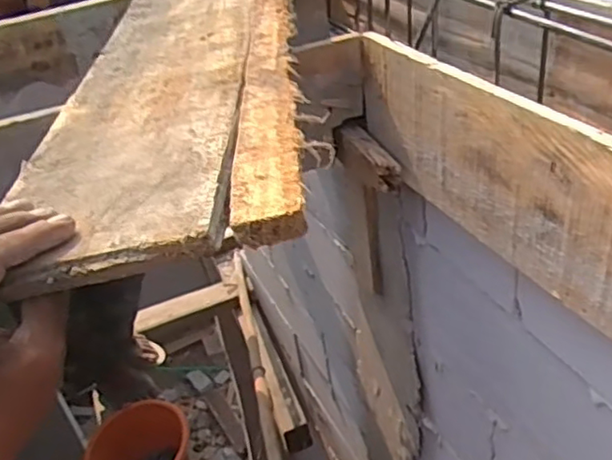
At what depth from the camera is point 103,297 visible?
5.436ft

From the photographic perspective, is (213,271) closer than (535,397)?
No

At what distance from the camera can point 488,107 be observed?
621mm

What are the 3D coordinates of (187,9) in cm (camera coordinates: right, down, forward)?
(-11.9, -22.3, 66.2)

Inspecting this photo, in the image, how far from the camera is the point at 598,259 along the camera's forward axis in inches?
21.06

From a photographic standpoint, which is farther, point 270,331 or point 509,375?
point 270,331

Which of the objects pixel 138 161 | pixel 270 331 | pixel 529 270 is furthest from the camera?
pixel 270 331

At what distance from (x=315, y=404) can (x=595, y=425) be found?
1434mm

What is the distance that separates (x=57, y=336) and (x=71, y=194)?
0.091m

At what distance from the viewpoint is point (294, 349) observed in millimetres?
2017

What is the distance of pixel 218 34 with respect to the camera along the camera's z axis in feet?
1.885

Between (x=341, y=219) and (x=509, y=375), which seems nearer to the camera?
(x=509, y=375)

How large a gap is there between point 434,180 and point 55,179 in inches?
18.87

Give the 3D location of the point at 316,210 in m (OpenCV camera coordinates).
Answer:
(0.021, -0.039, 1.281)

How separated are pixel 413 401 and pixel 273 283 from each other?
36.17 inches

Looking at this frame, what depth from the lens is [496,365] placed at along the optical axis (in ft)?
2.751

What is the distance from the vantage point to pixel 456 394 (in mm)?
969

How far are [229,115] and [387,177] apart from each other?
1.484 feet

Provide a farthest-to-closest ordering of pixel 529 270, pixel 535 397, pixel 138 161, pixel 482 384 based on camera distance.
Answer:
pixel 482 384 → pixel 535 397 → pixel 529 270 → pixel 138 161

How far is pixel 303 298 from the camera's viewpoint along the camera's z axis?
5.406 ft

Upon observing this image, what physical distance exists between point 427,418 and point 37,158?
888mm

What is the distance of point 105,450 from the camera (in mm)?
1497

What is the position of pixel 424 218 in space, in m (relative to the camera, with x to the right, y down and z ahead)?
(0.163, -0.016, 0.872)
